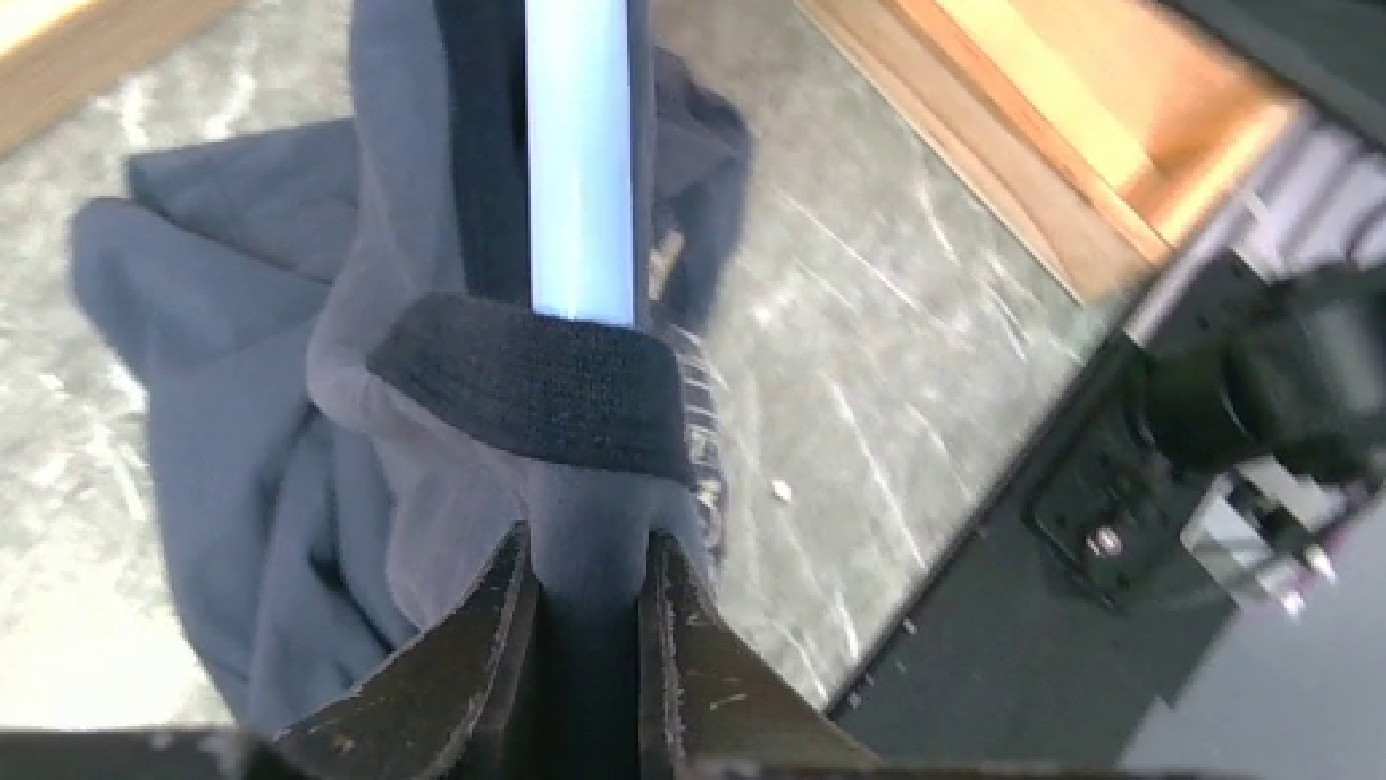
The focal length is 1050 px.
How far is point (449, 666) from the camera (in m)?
0.094
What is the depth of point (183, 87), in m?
0.431
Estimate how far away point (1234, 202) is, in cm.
55.5
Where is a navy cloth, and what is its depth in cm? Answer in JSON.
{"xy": [365, 515], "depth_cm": 35.7}
